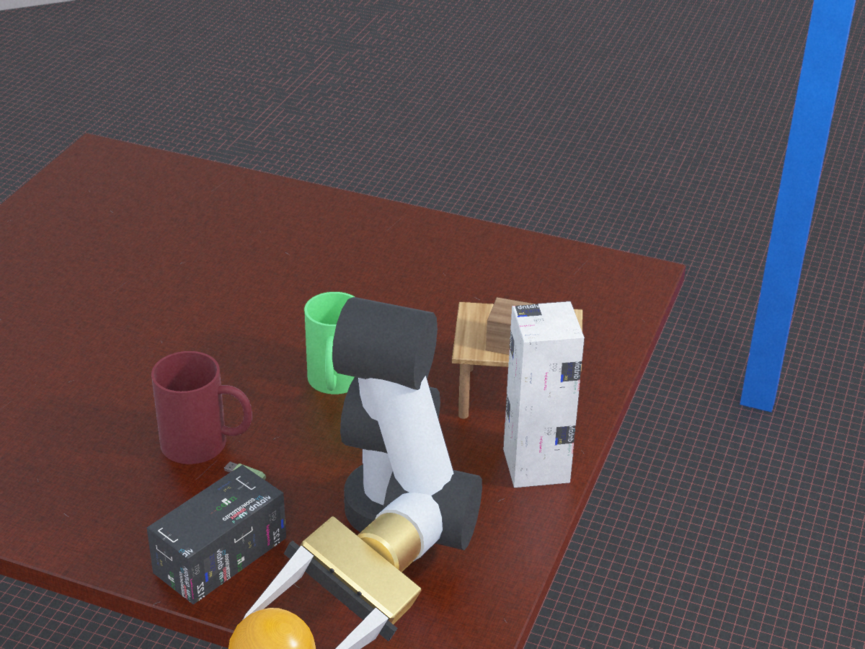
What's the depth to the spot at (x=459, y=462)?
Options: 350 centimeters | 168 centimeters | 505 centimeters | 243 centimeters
168 centimeters
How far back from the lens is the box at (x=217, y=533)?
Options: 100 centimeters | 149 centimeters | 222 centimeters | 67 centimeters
149 centimeters
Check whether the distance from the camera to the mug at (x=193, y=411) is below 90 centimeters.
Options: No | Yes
No
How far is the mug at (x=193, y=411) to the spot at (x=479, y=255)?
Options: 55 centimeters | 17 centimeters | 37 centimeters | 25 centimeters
55 centimeters
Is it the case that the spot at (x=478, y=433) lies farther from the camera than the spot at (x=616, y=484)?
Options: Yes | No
No
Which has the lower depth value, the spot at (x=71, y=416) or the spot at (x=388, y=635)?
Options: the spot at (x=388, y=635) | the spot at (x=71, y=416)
the spot at (x=388, y=635)
